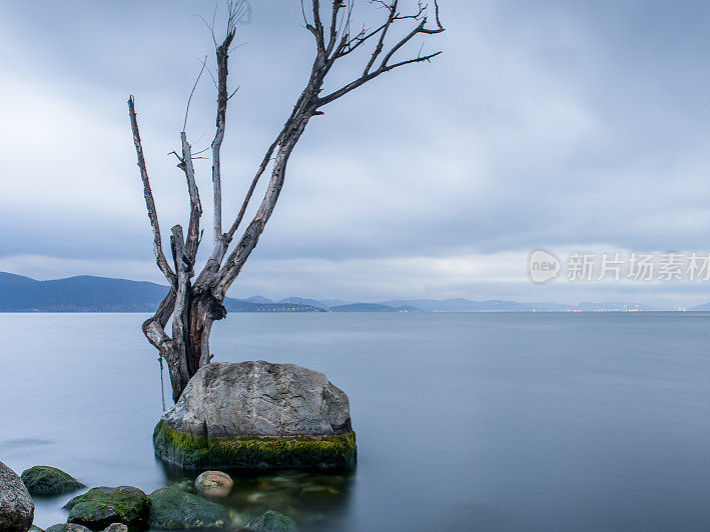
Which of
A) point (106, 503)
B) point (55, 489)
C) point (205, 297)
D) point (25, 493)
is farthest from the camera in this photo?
point (205, 297)

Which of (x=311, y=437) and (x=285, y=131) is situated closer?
(x=311, y=437)

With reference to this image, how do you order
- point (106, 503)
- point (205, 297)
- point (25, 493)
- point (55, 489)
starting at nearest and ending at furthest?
point (25, 493) < point (106, 503) < point (55, 489) < point (205, 297)

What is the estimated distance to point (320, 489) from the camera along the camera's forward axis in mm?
6235

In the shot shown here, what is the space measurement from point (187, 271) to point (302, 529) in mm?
4537

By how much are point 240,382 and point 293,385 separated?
69 cm

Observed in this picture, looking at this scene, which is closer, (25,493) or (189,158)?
(25,493)

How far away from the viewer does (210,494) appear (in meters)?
5.95

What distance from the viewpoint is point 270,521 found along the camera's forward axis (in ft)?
16.4

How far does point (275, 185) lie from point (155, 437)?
4366 mm

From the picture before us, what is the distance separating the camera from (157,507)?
5.33m

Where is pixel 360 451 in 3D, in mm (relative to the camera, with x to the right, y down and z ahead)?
(78, 2875, 8187)

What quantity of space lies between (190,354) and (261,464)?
2.54 metres

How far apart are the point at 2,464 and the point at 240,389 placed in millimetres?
2911

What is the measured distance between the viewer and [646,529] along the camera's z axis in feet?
17.8

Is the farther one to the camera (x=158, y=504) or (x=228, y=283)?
(x=228, y=283)

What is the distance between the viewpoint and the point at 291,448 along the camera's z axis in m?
6.66

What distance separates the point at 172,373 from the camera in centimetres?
849

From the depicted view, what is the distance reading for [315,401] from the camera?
677 centimetres

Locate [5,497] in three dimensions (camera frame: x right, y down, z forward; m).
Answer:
(-2.53, 1.68, 3.82)

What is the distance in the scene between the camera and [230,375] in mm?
6907

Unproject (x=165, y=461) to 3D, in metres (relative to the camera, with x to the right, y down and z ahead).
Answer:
(-2.66, 2.75, 7.41)

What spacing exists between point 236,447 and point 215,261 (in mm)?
3089
